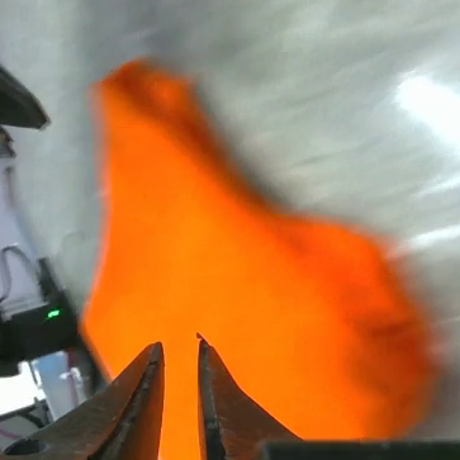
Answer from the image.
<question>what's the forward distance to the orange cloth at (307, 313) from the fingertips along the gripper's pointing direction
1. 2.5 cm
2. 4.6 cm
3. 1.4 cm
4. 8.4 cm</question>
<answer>1.</answer>
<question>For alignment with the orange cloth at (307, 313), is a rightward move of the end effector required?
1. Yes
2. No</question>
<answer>1.</answer>
